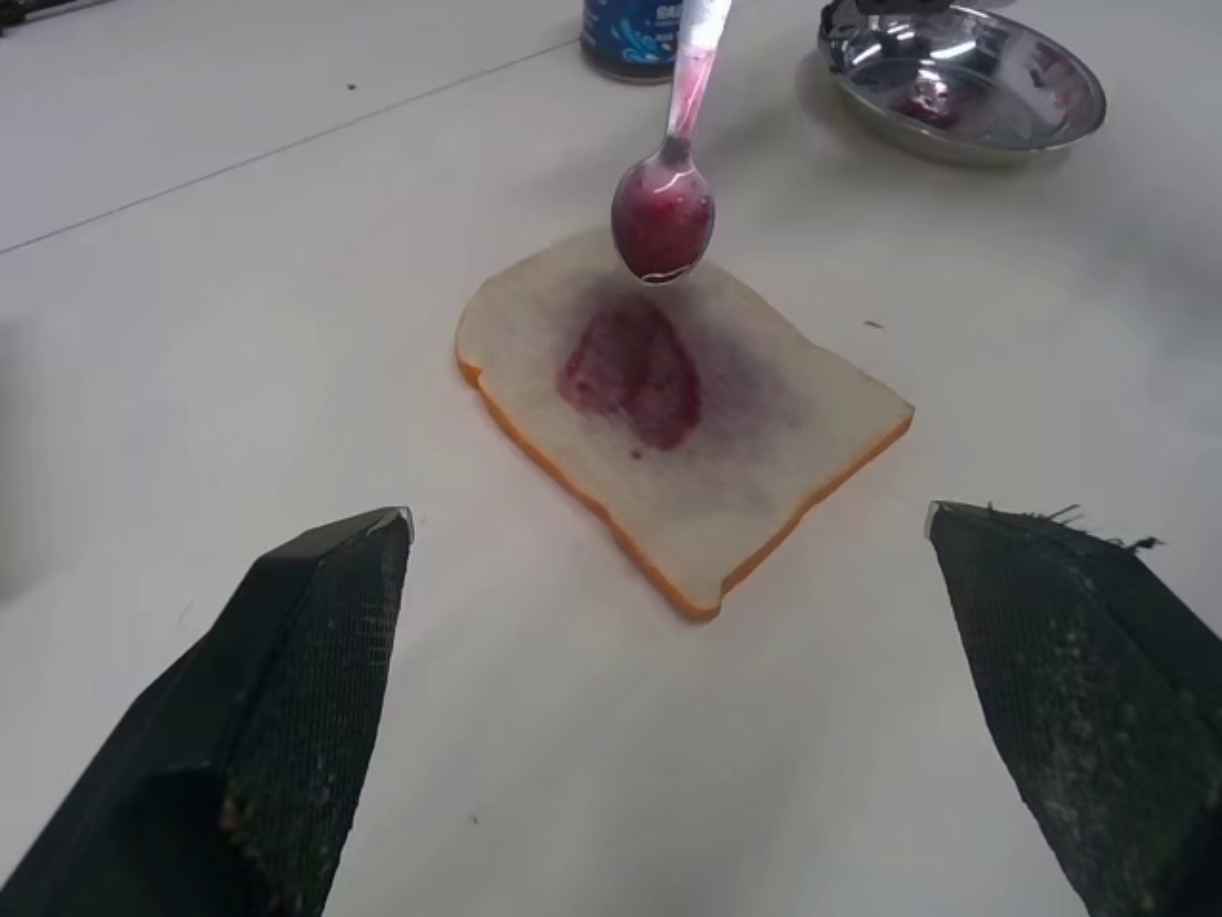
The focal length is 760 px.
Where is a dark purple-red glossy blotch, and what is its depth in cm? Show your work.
Location: (632, 373)
Edges: (581, 337), (700, 403)
Apparent size = √((700 − 581)² + (403 − 337)²) = 136 px
Physical size ≈ 4.5 cm
Depth = focal length × physical size ÷ apparent size = 760 × 4.5 ÷ 136 = 25.1 cm
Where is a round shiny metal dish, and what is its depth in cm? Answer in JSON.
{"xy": [965, 75], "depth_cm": 39.2}
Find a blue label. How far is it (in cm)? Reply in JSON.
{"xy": [632, 37], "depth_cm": 34.2}
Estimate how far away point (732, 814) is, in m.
0.171
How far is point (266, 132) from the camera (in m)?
0.316
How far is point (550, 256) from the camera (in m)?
0.267
